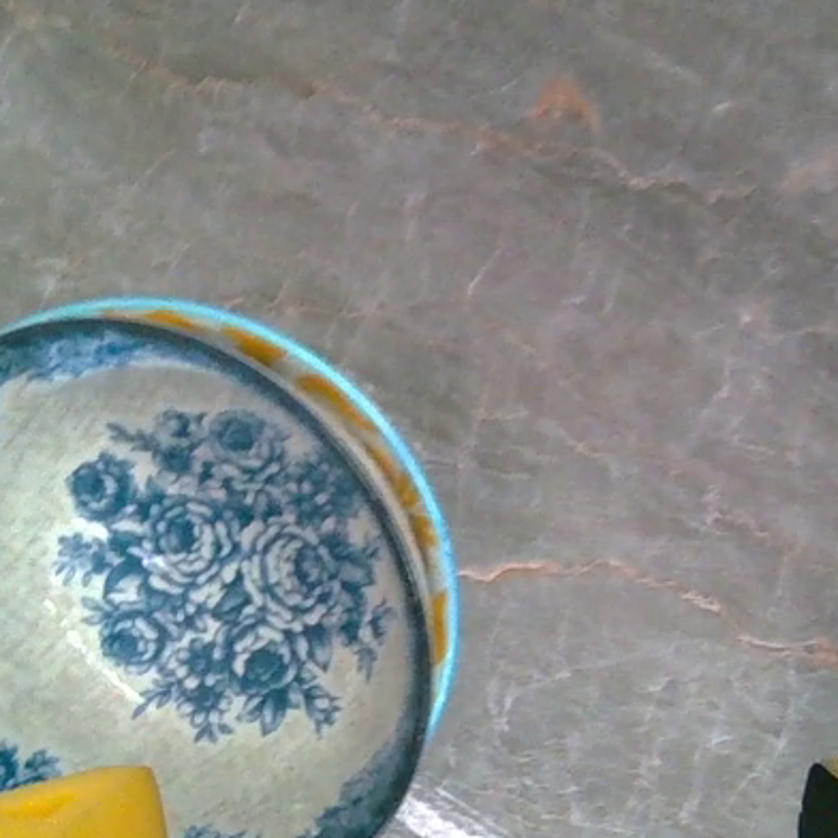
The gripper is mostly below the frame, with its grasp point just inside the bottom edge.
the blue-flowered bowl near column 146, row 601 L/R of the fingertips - Left.
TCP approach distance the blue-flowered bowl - 10.0 cm.
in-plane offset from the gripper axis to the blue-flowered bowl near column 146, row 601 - Left: 8.0 cm / down: 3.9 cm.
